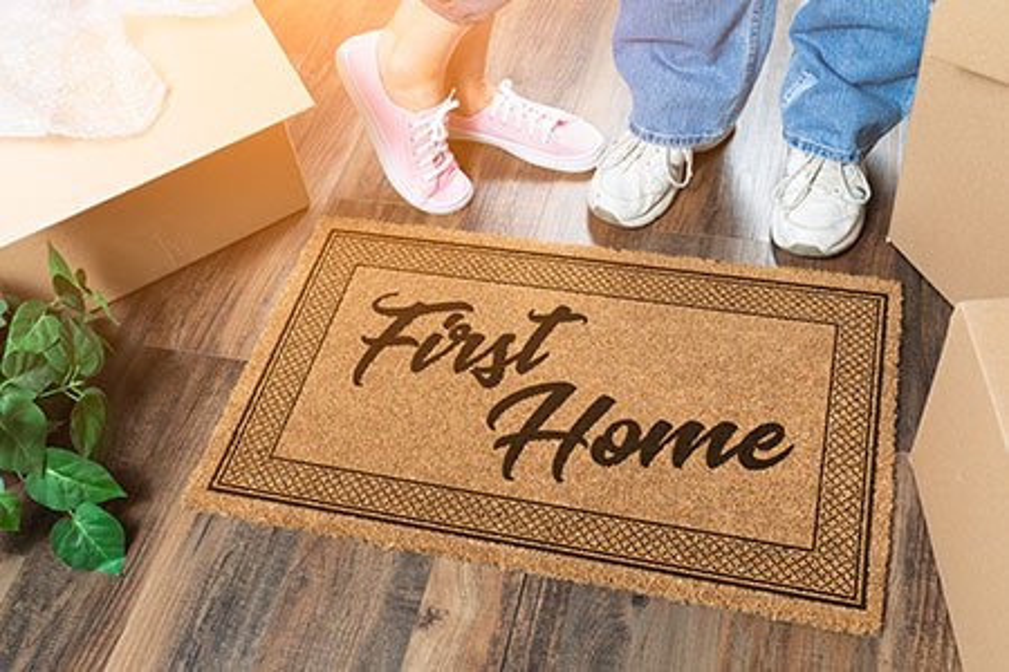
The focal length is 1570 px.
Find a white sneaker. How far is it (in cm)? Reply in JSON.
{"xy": [637, 180], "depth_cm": 192.1}
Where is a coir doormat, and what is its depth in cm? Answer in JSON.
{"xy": [579, 415], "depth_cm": 176.4}
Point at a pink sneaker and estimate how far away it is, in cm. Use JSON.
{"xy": [404, 133], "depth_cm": 196.7}
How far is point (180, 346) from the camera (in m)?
1.882
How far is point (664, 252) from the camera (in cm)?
190.8
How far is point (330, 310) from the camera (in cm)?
188.9
